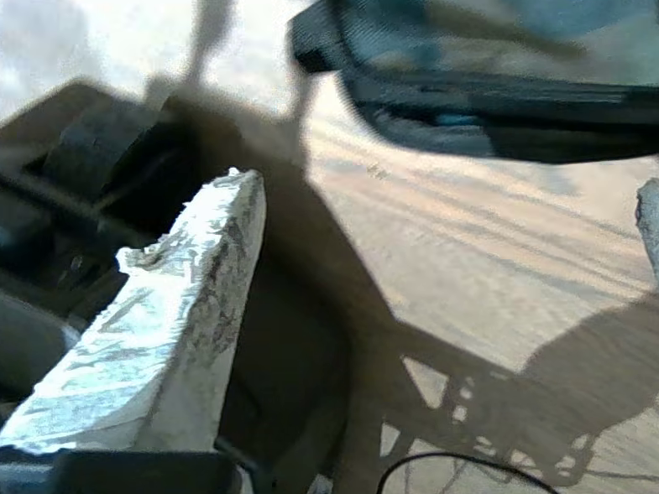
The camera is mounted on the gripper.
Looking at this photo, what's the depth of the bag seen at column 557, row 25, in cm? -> 20.8 centimeters
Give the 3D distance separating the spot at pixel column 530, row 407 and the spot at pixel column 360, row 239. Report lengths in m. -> 0.265 meters
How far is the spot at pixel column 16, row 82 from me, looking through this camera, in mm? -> 615 millimeters
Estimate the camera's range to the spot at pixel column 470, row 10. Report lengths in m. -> 0.215 meters
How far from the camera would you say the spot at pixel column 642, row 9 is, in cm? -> 19.6 centimeters
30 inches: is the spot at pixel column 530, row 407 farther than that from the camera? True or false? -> false
